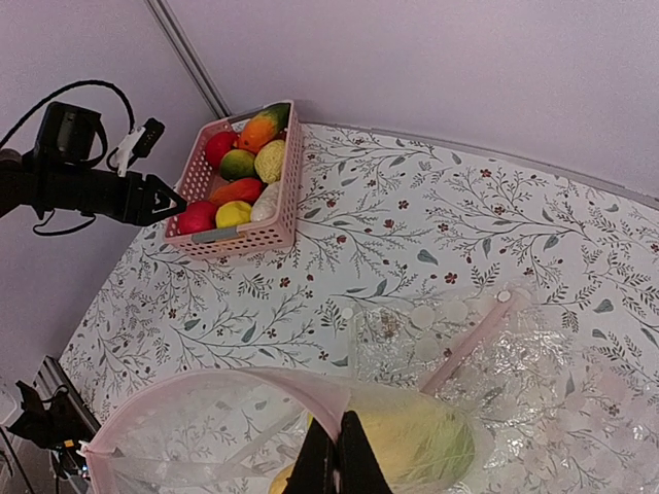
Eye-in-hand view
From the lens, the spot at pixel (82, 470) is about 40cm away.
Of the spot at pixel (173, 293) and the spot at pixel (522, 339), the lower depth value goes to the spot at pixel (522, 339).
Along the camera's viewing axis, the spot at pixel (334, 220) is 55cm out.
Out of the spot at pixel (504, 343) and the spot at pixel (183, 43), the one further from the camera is the spot at pixel (183, 43).
